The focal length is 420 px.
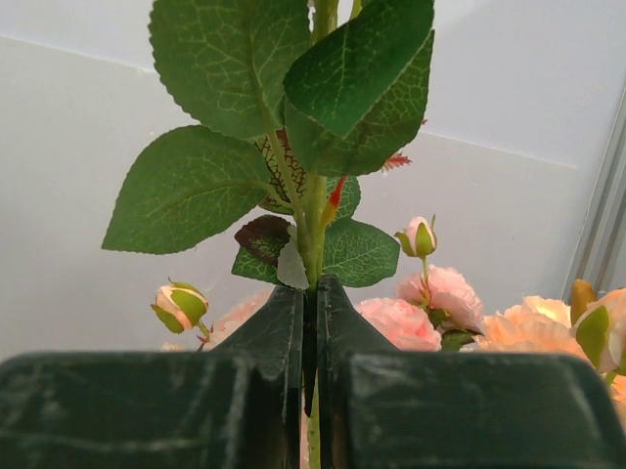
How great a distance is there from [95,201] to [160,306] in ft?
0.776

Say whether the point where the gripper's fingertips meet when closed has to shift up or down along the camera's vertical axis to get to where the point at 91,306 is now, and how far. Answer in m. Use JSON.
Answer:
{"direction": "down", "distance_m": 0.055}

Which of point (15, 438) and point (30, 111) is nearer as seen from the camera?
point (15, 438)

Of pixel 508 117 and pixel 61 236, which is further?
pixel 508 117

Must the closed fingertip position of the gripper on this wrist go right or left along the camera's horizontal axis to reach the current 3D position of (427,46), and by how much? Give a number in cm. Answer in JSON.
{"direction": "right", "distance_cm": 2.5}

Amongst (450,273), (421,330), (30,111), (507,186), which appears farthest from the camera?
(507,186)

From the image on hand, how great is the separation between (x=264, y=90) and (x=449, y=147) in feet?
1.297

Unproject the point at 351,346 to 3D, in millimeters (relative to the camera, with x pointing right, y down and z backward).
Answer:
(8, 22, -84)

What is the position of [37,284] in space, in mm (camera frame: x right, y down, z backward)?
(-269, 49, -415)

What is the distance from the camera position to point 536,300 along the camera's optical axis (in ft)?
0.639

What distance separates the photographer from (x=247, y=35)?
0.282 feet

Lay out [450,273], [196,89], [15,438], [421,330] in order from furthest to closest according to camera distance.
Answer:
[450,273], [421,330], [196,89], [15,438]

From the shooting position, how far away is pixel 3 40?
37.3 cm

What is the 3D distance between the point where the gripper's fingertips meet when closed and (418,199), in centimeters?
33.1

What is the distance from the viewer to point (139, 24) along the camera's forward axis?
38.9cm

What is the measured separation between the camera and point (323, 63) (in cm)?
8.3

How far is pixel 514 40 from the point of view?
17.16 inches

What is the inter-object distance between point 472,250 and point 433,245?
17.3cm

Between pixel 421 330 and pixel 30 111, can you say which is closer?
pixel 421 330

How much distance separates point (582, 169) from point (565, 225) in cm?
6.6

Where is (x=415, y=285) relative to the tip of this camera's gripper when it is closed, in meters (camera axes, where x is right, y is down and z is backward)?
(0.083, 0.024, -0.190)

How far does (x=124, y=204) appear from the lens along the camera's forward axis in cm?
9.5

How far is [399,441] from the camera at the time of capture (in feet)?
0.099

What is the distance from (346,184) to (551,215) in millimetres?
449

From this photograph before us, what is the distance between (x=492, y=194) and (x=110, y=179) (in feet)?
1.314

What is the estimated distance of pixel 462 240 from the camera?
474mm

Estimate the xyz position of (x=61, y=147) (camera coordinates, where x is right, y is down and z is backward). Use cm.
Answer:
(-23.5, -8.2, -39.6)
